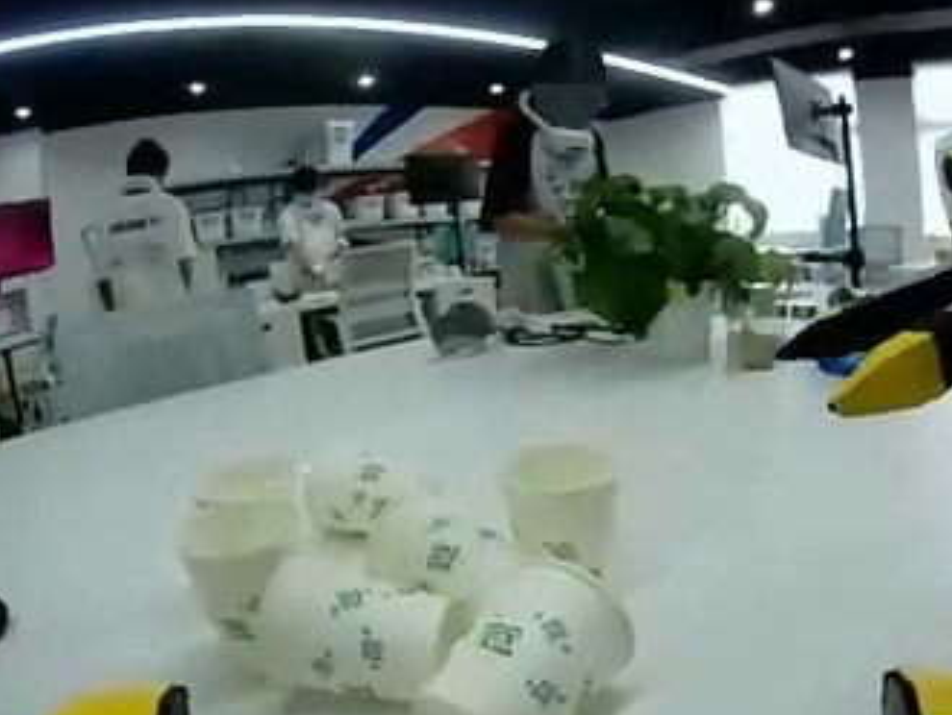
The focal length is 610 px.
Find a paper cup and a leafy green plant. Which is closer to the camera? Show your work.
Paper cup: at (561, 488), depth ≈ 33.3 cm
Leafy green plant: at (638, 246), depth ≈ 82.8 cm
Depths: 33.3 < 82.8
Closer: paper cup
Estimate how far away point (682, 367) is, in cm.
90.7
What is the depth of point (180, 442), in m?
0.725
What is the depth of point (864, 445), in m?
0.544
